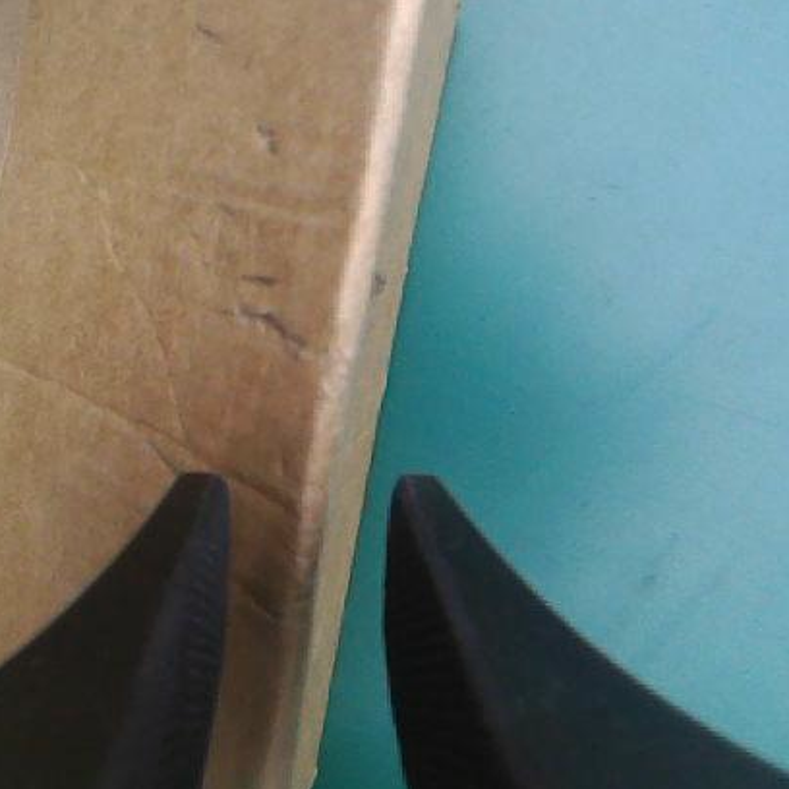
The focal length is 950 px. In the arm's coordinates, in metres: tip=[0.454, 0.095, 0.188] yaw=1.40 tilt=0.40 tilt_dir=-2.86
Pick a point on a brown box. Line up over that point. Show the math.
Brown box: pixel (47, 225)
Where the gripper would land: (306, 542)
Gap right in the image ≈ -0.056 m
Gap up in the image ≈ 0.043 m
Image right, in the arm's axes = (cos(yaw), sin(yaw)) = (cos(1.40), sin(1.40)) = (0.170, 0.985)
Image up, in the arm's axes = (-sin(yaw), cos(yaw)) = (-0.985, 0.170)
Move = gap right · image right + gap up · image up = -0.056 · (0.170, 0.985) + 0.043 · (-0.985, 0.170) = (-0.052, -0.048) m
Goal = tip + move = (0.454, 0.095) + (-0.052, -0.048) = (0.402, 0.047) m
Length of the move = √((-0.052)² + (-0.048)²) = 0.071 m
Lined up to begin with (within 0.02 m)? 0.071 ≥ 0.02, so no
